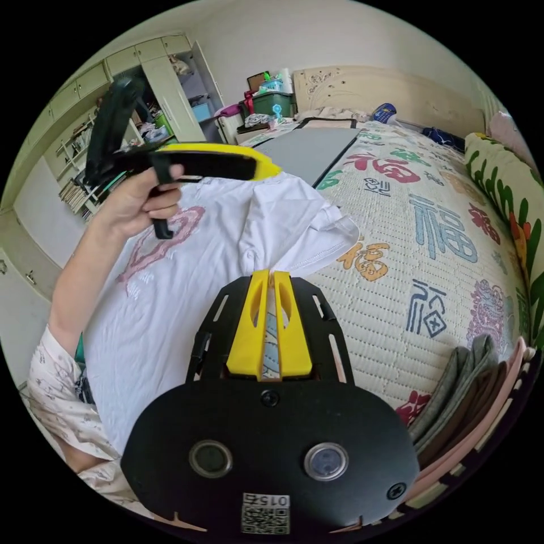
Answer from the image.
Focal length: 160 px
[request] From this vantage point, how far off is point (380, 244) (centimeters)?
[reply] The depth is 27.4 cm.
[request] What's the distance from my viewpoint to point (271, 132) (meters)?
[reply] Close to 1.315 m.
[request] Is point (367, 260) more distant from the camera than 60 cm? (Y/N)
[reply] N
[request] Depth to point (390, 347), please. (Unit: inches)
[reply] Somewhere near 7.2 in.
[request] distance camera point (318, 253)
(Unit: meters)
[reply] Maybe 0.291 m.
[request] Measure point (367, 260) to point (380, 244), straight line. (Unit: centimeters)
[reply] 5.5 cm
